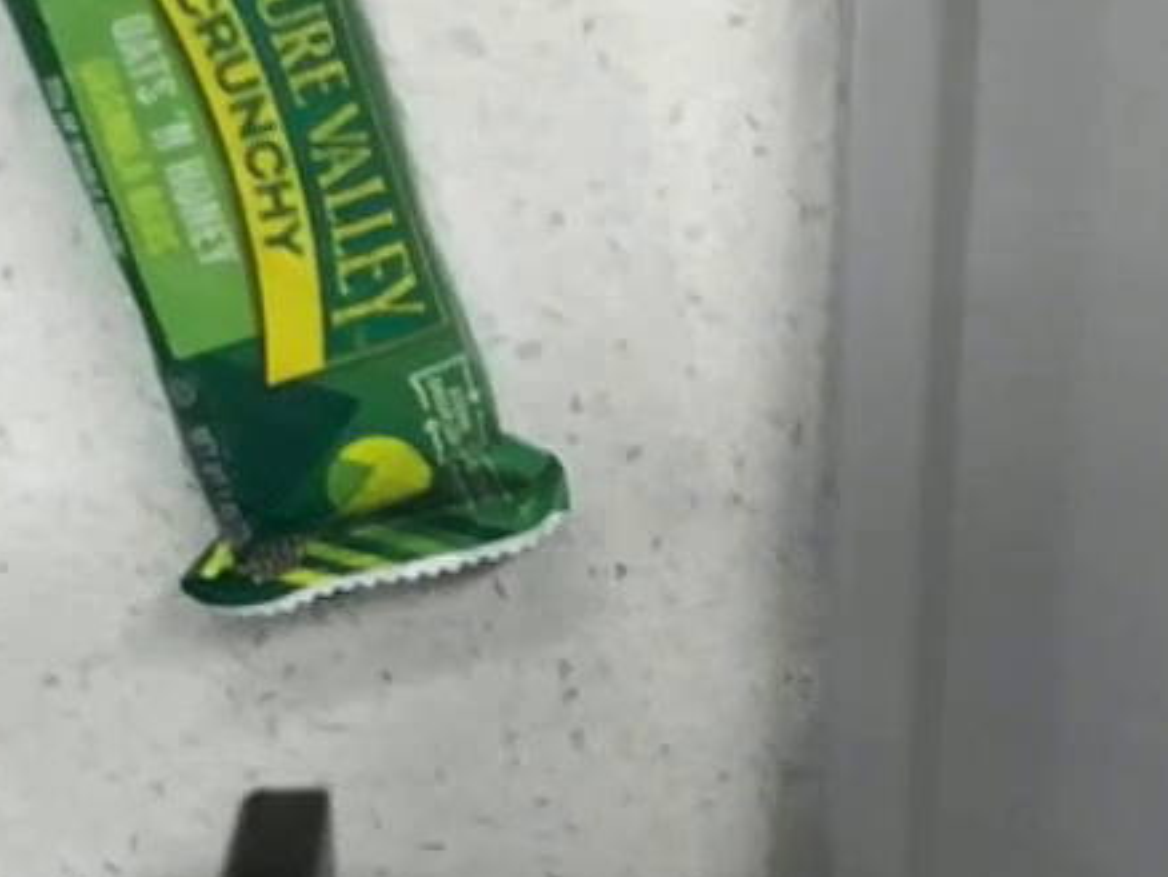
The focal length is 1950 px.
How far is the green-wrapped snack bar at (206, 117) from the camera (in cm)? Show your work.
Actual span ~ 4.0 cm
Edges: (79, 166), (373, 54)
Apparent span = sqrt((373 - 79)**2 + (166 - 54)**2) = 315 px
Distance = focal length * actual span / apparent span = 1950 * 4.0 / 315 = 24.8 cm
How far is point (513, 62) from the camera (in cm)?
26.5
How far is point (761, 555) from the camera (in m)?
0.289
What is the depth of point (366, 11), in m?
0.262
